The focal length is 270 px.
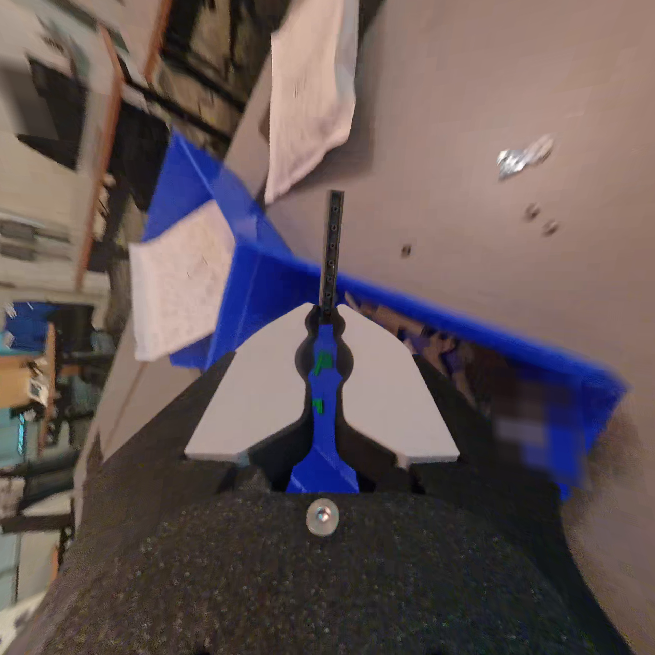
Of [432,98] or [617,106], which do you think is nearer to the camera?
[617,106]

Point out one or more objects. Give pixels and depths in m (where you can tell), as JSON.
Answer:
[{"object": "long thin black lego beam", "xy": [333, 248], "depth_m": 0.124}, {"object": "blue bin", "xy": [461, 329]}]

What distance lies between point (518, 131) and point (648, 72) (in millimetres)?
64

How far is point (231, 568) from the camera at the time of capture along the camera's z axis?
0.140ft

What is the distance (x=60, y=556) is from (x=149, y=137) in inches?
99.43

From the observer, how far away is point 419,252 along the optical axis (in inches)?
10.00

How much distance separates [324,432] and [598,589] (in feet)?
0.748

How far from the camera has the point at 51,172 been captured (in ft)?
10.947

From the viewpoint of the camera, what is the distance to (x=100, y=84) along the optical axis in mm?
1304

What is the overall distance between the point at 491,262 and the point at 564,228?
0.151 ft

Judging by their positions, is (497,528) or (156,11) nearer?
(497,528)

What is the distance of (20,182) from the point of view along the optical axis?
3243mm

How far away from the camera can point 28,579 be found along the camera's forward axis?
421.2 centimetres

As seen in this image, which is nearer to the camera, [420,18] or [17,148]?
[420,18]

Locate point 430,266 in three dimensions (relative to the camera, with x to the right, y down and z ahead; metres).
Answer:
(0.092, -0.055, 0.247)

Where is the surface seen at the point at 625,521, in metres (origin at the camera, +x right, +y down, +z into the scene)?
(0.173, 0.113, 0.160)

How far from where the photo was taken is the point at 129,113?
126.2 centimetres

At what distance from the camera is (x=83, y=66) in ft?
9.177
